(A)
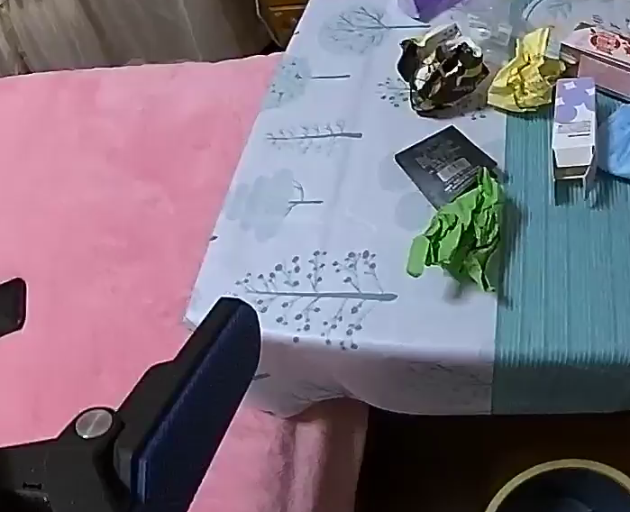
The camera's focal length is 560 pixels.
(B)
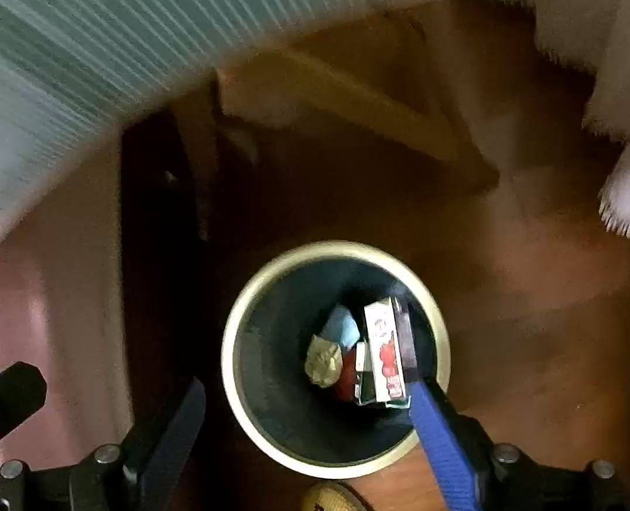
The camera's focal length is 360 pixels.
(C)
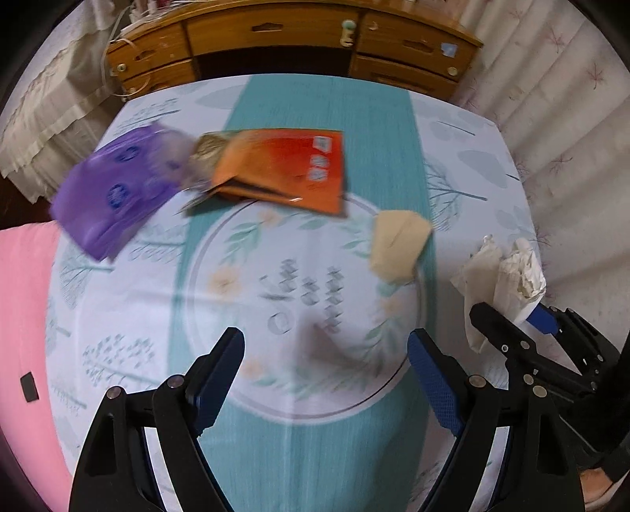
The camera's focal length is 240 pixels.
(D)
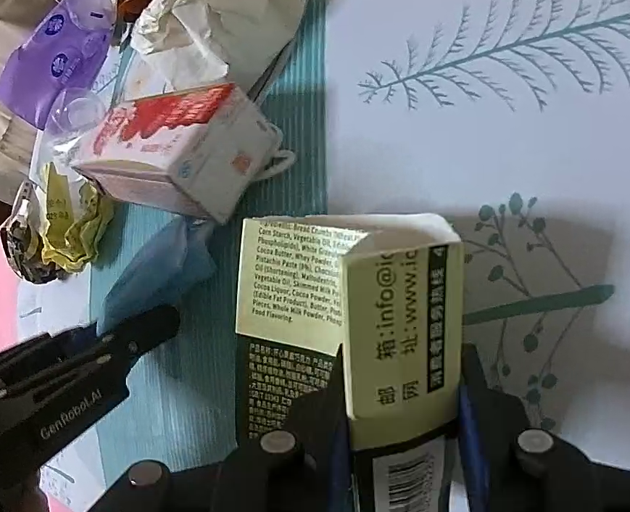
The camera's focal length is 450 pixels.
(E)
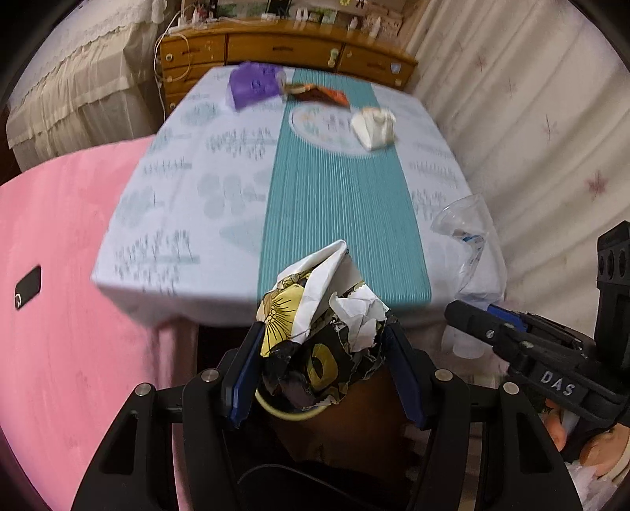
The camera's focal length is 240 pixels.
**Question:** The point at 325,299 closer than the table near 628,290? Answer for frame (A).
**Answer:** Nope

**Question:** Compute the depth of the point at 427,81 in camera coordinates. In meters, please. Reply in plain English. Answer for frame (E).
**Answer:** The point at 427,81 lies at roughly 0.732 meters from the camera.

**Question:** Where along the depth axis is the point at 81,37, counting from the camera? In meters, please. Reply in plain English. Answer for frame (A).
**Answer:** The camera sees the point at 81,37 at a depth of 1.590 meters.

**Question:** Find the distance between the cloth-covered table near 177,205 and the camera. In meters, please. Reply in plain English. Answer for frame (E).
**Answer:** The camera sees the cloth-covered table near 177,205 at a depth of 0.280 meters.

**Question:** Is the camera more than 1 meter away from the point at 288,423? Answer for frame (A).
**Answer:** Nope

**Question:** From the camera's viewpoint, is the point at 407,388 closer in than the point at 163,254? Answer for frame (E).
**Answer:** Yep

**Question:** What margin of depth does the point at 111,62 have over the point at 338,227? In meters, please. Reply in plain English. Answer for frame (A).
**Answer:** From the viewpoint, the point at 111,62 is farther than the point at 338,227 by approximately 1.217 meters.

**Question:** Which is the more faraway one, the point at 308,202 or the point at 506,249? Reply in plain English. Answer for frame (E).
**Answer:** Depth comparison of the point at 308,202 and the point at 506,249: the farther is the point at 506,249.

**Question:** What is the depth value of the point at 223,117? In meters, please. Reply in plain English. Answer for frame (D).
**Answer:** By my estimate, the point at 223,117 is 0.176 meters from the camera.

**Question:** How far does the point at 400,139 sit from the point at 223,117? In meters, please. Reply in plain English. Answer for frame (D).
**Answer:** The straight-line distance between the point at 223,117 and the point at 400,139 is 0.074 meters.

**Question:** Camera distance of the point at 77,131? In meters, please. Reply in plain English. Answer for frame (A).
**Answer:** Looking through the camera, the point at 77,131 is about 0.886 meters away.

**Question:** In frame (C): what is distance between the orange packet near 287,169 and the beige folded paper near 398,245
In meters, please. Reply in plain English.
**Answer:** Measured in 3D, the distance from the orange packet near 287,169 to the beige folded paper near 398,245 is 0.108 meters.

